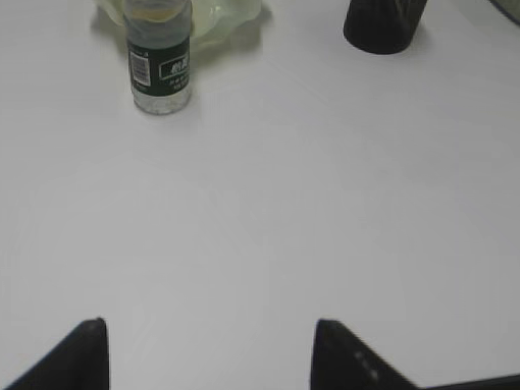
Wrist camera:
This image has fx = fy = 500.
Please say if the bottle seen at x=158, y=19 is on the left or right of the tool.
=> left
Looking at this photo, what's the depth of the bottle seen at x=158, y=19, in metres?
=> 0.423
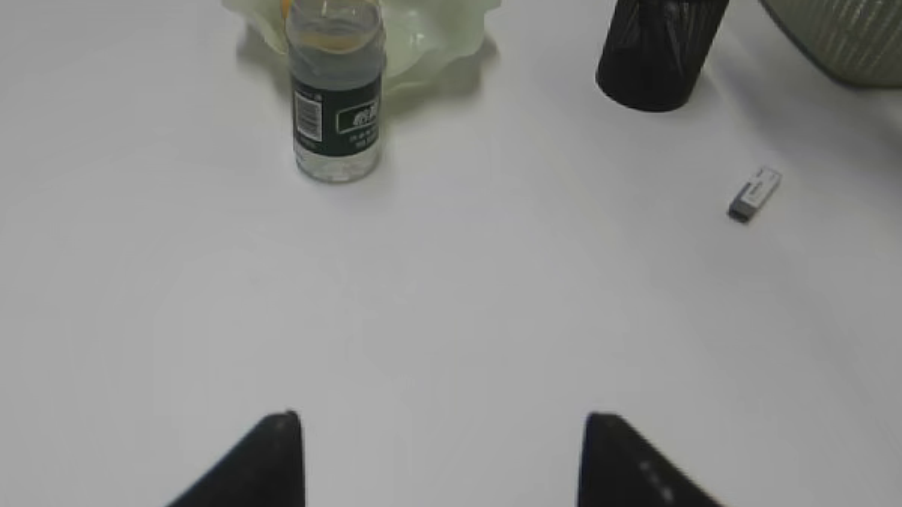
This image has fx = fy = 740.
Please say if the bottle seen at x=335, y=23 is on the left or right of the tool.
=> left
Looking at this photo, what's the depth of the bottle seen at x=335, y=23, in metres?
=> 0.429
